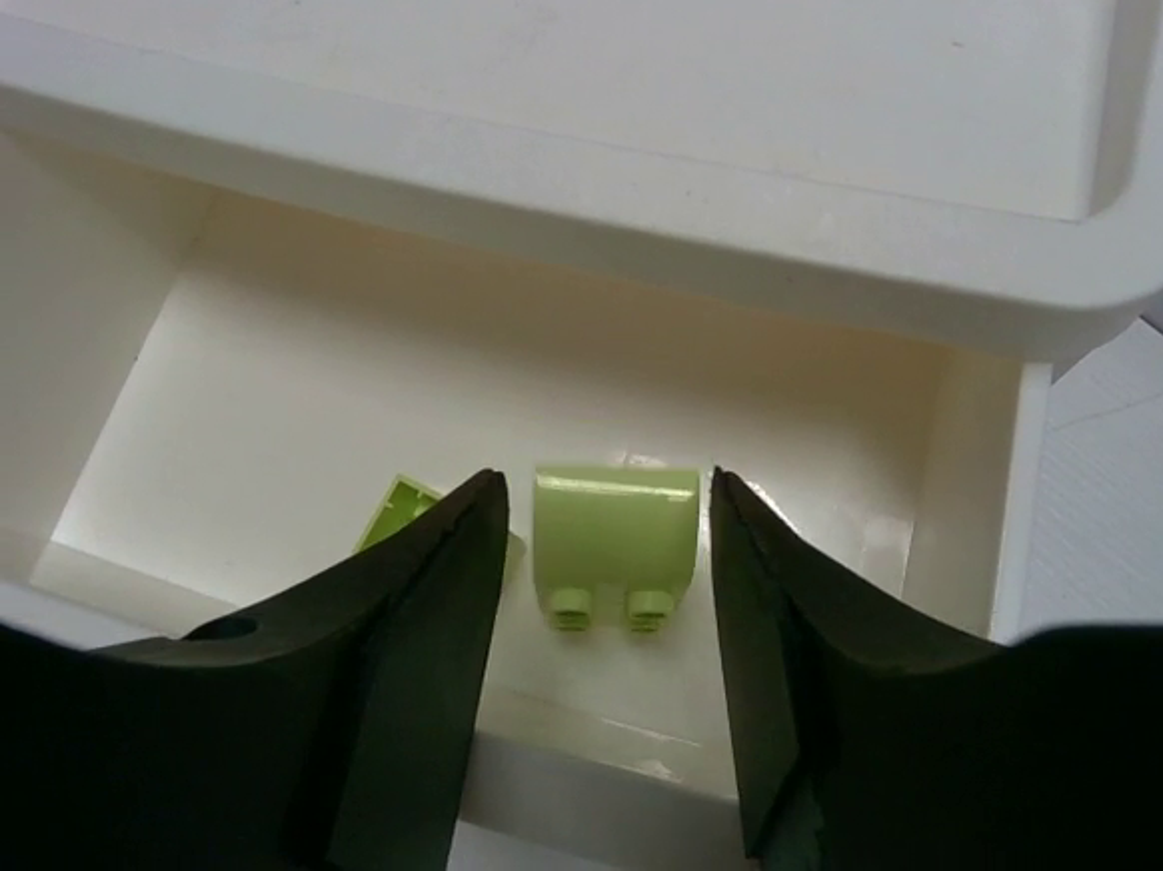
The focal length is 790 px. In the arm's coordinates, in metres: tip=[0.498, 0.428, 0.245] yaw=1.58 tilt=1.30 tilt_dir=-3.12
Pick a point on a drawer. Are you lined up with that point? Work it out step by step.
Drawer: pixel (242, 454)
Spot straight below the gripper: (610, 500)
Offset right in the picture ≈ -0.109 m
Offset up in the picture ≈ 0.029 m
Picture right, in the arm's axes = (cos(yaw), sin(yaw)) = (cos(1.58), sin(1.58)) = (-0.009, 1.000)
Picture up, in the arm's axes = (-sin(yaw), cos(yaw)) = (-1.000, -0.009)
Move = offset right · picture right + offset up · picture up = -0.109 · (-0.009, 1.000) + 0.029 · (-1.000, -0.009) = (-0.028, -0.109) m
New position = tip + move = (0.498, 0.428) + (-0.028, -0.109) = (0.470, 0.319) m
Distance to move = √((-0.028)² + (-0.109)²) = 0.113 m
Lined up (within 0.02 m)? 0.113 ≥ 0.02, so no
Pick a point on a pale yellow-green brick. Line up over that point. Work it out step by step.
Pale yellow-green brick: pixel (616, 538)
Spot straight below the gripper: (610, 500)
Offset right in the picture ≈ 0.000 m
Offset up in the picture ≈ -0.006 m
Picture right, in the arm's axes = (cos(yaw), sin(yaw)) = (cos(1.58), sin(1.58)) = (-0.009, 1.000)
Picture up, in the arm's axes = (-sin(yaw), cos(yaw)) = (-1.000, -0.009)
Move = offset right · picture right + offset up · picture up = 0.000 · (-0.009, 1.000) + (-0.006) · (-1.000, -0.009) = (0.006, 0.000) m
New position = tip + move = (0.498, 0.428) + (0.006, 0.000) = (0.504, 0.428) m
Distance to move = √(0.006² + 0.000²) = 0.006 m
Lined up already (within 0.02 m)? 0.006 < 0.02, so yes
